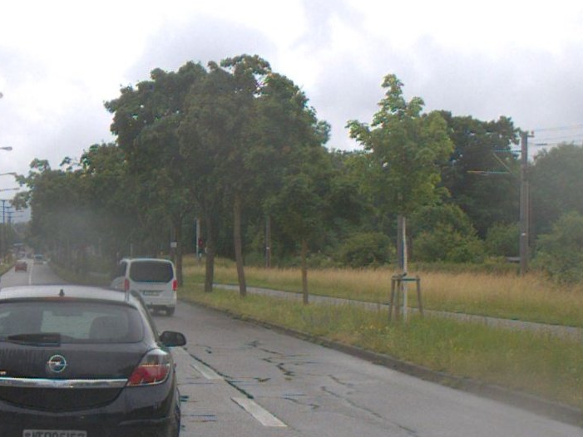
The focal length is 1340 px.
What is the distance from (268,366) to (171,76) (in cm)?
4208

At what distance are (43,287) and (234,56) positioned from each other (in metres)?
44.4

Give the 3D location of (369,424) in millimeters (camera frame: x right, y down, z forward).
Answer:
(809, 2066, 14236)

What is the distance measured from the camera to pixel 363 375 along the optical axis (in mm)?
20696

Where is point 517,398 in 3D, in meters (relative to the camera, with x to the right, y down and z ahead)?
(2.84, 2.18, 17.45)

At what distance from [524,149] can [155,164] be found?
26.3m

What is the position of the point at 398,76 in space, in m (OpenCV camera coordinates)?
(2.30, -2.94, 30.04)

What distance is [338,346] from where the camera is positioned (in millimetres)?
28559

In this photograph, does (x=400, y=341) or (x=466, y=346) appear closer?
(x=466, y=346)

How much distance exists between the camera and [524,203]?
268 feet

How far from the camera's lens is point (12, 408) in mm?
8113

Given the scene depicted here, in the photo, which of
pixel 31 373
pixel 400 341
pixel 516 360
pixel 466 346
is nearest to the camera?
pixel 31 373

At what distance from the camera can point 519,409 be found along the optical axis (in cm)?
1625

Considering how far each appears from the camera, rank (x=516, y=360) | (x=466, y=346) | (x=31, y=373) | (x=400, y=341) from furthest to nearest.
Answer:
(x=400, y=341)
(x=466, y=346)
(x=516, y=360)
(x=31, y=373)

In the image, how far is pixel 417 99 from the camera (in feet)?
97.8

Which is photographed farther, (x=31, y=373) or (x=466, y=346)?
(x=466, y=346)

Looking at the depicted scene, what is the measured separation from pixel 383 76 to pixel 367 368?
936 cm

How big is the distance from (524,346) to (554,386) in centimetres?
469

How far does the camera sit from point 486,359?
20.2 metres

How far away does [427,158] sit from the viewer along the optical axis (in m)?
29.6

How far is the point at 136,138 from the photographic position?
64.0 m

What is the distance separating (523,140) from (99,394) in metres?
75.1
